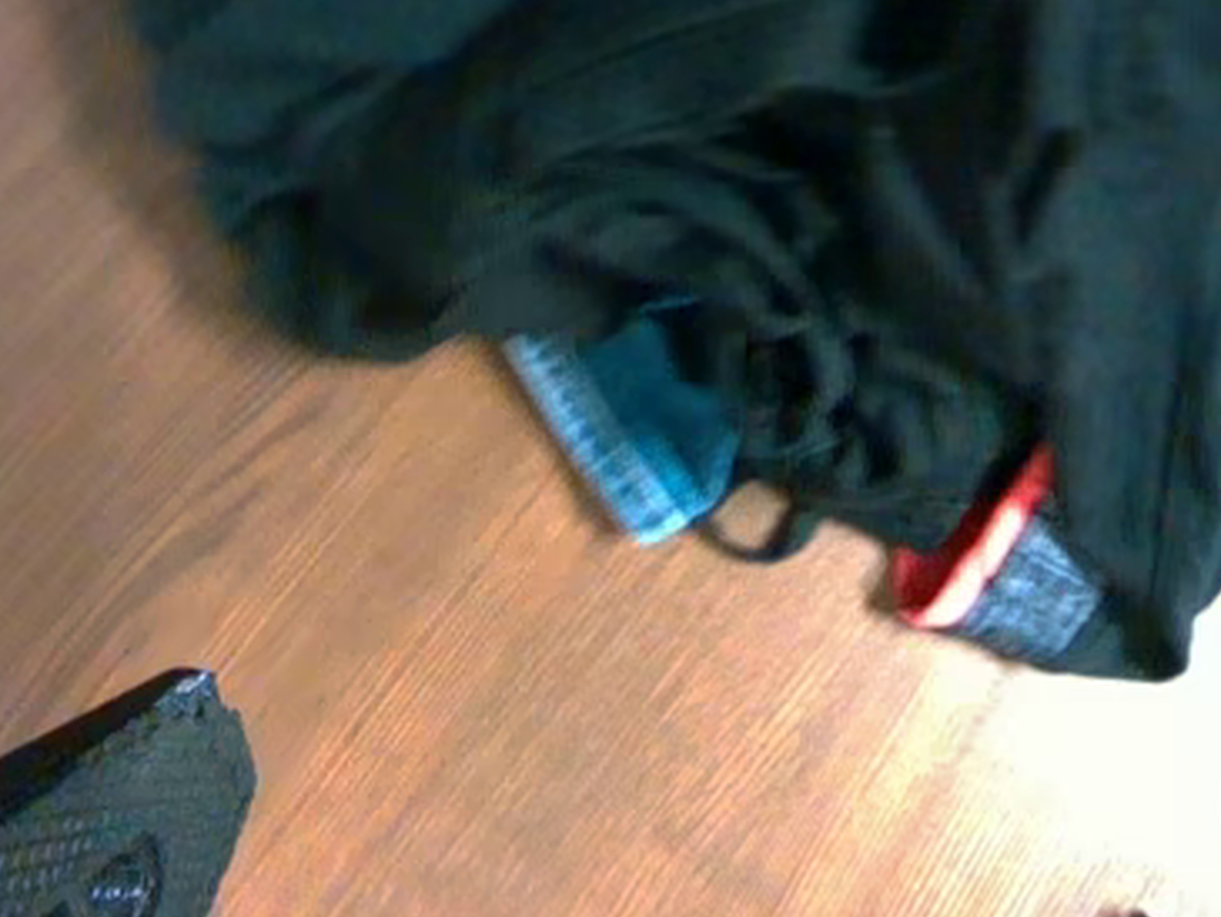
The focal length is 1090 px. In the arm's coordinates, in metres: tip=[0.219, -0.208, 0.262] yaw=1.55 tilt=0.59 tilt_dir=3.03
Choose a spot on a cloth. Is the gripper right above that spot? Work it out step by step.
Cloth: pixel (831, 38)
Where the gripper would land: (693, 572)
Gap right in the picture ≈ 0.024 m
Gap up in the picture ≈ 0.111 m
Picture right, in the arm's axes = (cos(yaw), sin(yaw)) = (cos(1.55), sin(1.55)) = (0.021, 1.000)
Picture up, in the arm's axes = (-sin(yaw), cos(yaw)) = (-1.000, 0.021)
Move = gap right * picture right + gap up * picture up = 0.024 * (0.021, 1.000) + 0.111 * (-1.000, 0.021) = (-0.110, 0.026) m
New position = tip + move = (0.219, -0.208) + (-0.110, 0.026) = (0.109, -0.182) m
Distance to move = sqrt((-0.110)^2 + 0.026^2) = 0.113 m
Lined up (within 0.02 m)? 0.113 >= 0.02, so no
